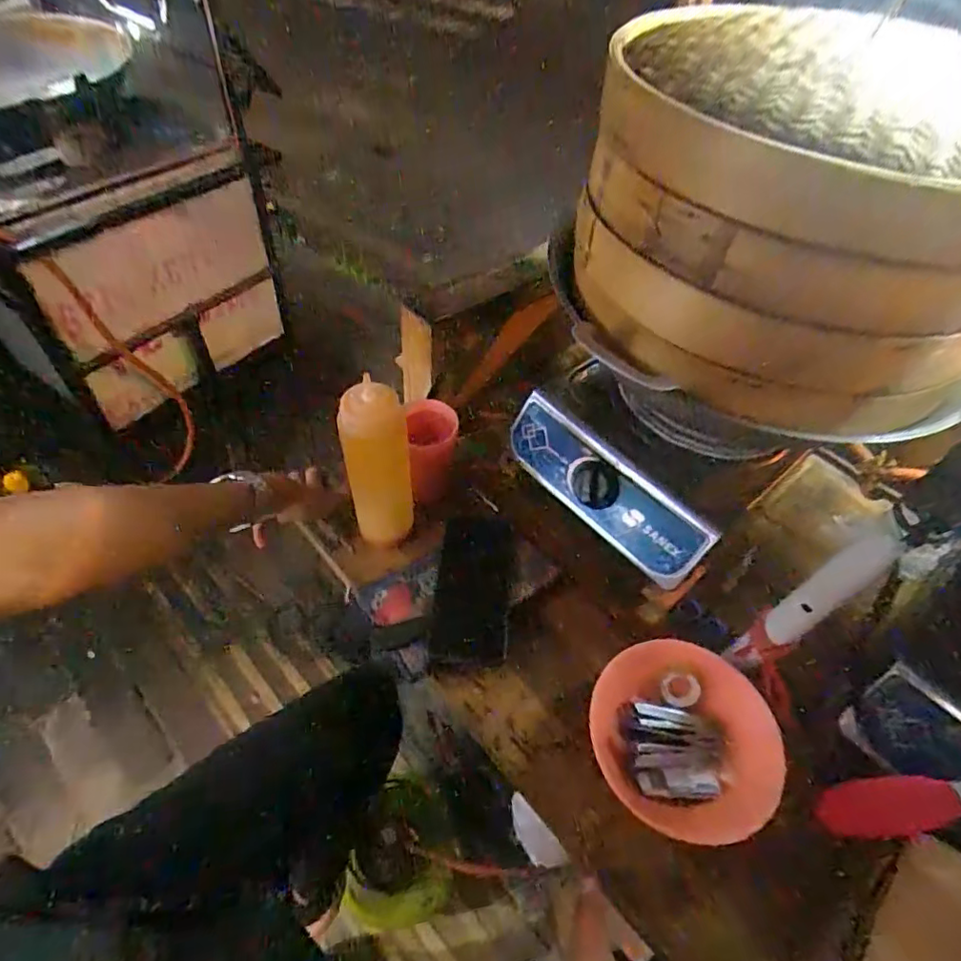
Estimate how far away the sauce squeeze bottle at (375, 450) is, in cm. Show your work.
Edges: (364, 374), (393, 545)
Real span ≈ 18.2 cm
Apparent span = sqrt((393 - 364)^2 + (545 - 374)^2) = 173 px
Focal length ≈ 560 px
Distance from the camera = focal length * real span / apparent span = 560 * 18.2 / 173 = 58.9 cm
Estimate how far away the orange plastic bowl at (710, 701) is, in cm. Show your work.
Edges: (689, 642), (689, 844)
Real span ≈ 18.5 cm
Apparent span = 844 - 642 = 202 px
Distance from the camera = focal length * real span / apparent span = 560 * 18.5 / 202 = 51.3 cm
